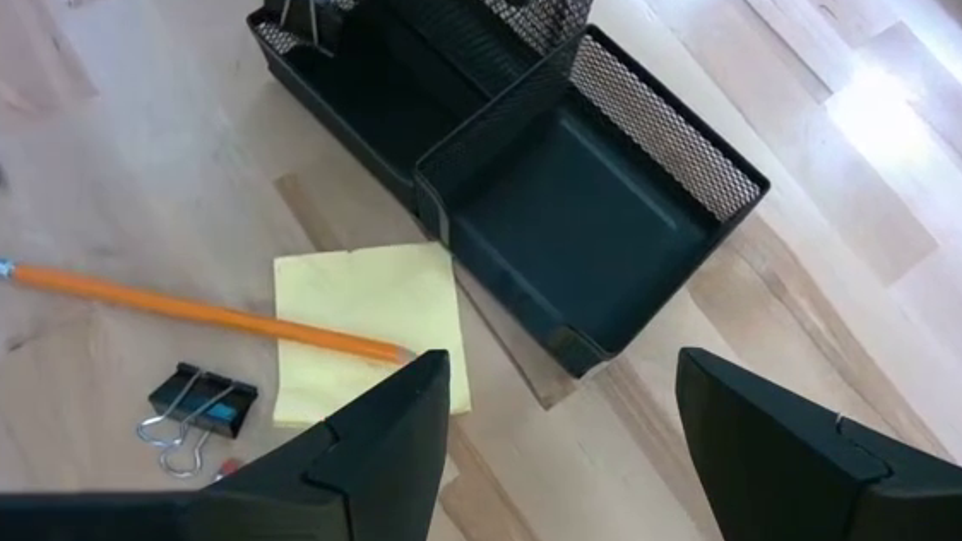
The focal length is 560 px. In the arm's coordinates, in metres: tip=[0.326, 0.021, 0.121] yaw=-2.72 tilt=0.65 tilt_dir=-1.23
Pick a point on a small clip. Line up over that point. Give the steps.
Small clip: at (194, 404)
Spot straight below the gripper: (527, 416)
Gap right in the picture ≈ -0.129 m
Gap up in the picture ≈ 0.002 m
Picture right, in the arm's axes = (cos(yaw), sin(yaw)) = (cos(-2.72), sin(-2.72)) = (-0.912, -0.409)
Picture up, in the arm's axes = (-sin(yaw), cos(yaw)) = (0.409, -0.912)
Move = gap right × picture right + gap up × picture up = -0.129 × (-0.912, -0.409) + 0.002 × (0.409, -0.912) = (0.118, 0.051) m
New position = tip + move = (0.326, 0.021) + (0.118, 0.051) = (0.444, 0.072) m
Distance to move = √(0.118² + 0.051²) = 0.129 m
Already lined up (within 0.02 m)? 0.129 ≥ 0.02, so no
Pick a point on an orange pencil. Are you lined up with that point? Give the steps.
Orange pencil: at (202, 307)
Spot straight below the gripper: (527, 416)
Gap right in the picture ≈ -0.135 m
Gap up in the picture ≈ 0.042 m
Picture right, in the arm's axes = (cos(yaw), sin(yaw)) = (cos(-2.72), sin(-2.72)) = (-0.912, -0.409)
Picture up, in the arm's axes = (-sin(yaw), cos(yaw)) = (0.409, -0.912)
Move = gap right × picture right + gap up × picture up = -0.135 × (-0.912, -0.409) + 0.042 × (0.409, -0.912) = (0.140, 0.017) m
New position = tip + move = (0.326, 0.021) + (0.140, 0.017) = (0.466, 0.038) m
Distance to move = √(0.140² + 0.017²) = 0.141 m
Lined up (within 0.02 m)? 0.141 ≥ 0.02, so no
